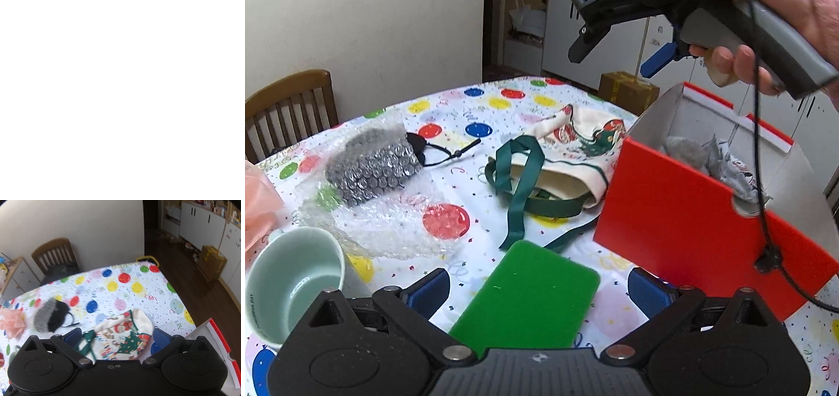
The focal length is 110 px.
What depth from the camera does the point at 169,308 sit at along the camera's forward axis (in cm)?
29.7

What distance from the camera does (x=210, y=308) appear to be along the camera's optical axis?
988 millimetres

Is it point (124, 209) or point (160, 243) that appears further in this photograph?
point (160, 243)

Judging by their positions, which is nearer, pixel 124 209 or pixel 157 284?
pixel 157 284

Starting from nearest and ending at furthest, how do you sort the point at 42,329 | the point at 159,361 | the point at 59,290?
the point at 159,361 < the point at 42,329 < the point at 59,290

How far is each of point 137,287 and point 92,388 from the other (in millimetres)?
333

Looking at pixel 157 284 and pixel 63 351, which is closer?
pixel 63 351

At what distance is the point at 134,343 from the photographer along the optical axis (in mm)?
252

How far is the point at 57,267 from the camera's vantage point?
887mm

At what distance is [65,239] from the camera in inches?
28.68

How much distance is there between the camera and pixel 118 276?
0.392m

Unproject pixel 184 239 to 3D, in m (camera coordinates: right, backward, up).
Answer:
(1.339, -1.730, 1.278)

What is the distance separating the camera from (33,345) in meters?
0.072

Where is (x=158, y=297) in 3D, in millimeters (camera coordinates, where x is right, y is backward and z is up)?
(120, -322, 16)

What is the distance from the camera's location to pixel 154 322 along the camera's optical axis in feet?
0.920

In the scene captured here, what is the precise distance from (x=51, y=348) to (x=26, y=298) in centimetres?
51.1

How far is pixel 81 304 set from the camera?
1.124 ft

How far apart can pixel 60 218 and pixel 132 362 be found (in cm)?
105.2

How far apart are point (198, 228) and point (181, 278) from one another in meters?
1.018

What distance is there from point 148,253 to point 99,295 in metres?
1.631

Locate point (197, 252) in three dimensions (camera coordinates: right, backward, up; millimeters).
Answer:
(1406, -1484, 897)

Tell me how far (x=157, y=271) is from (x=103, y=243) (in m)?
0.781

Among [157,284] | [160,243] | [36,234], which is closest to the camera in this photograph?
[157,284]
